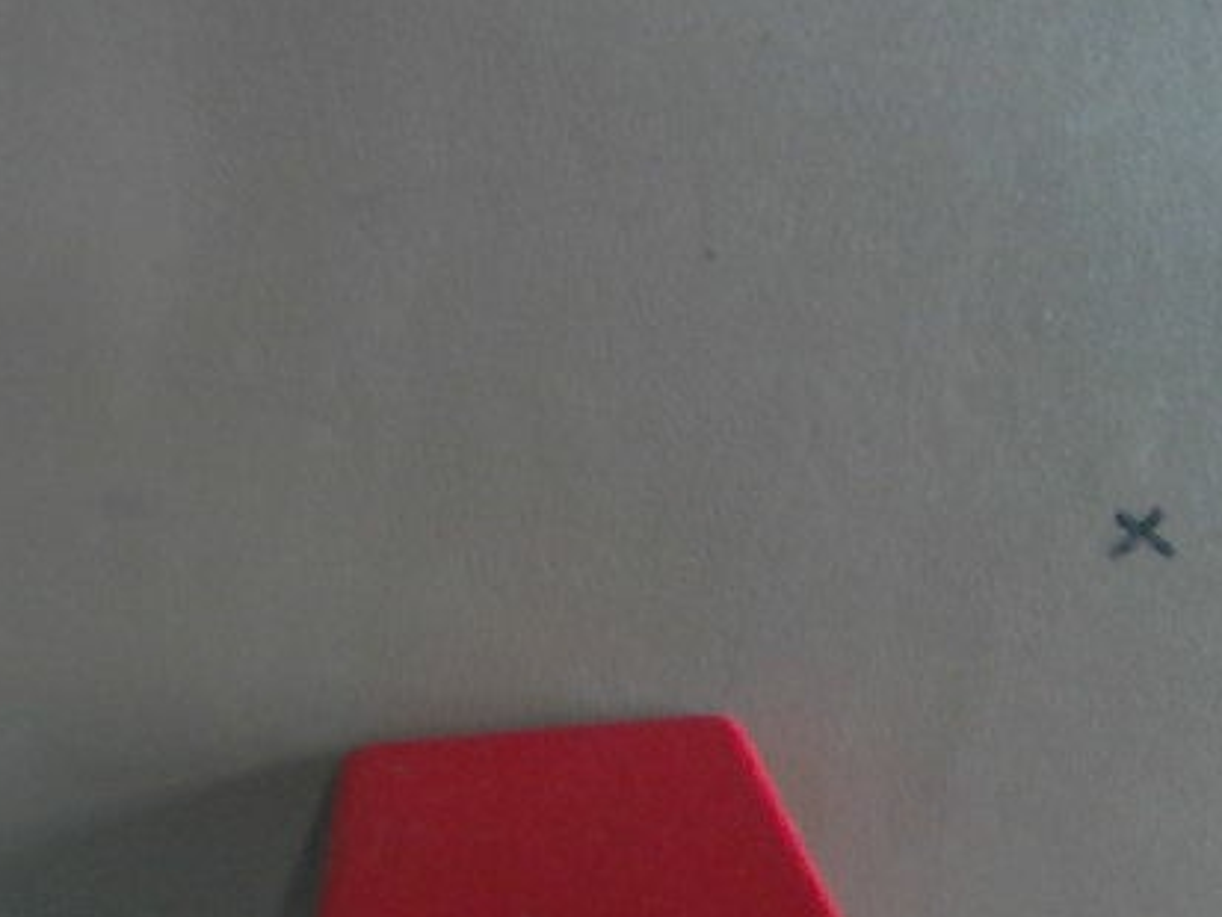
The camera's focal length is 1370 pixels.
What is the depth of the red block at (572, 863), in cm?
14.3
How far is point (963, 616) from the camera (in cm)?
17.2
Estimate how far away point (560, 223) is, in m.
0.166
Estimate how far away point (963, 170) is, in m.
0.165
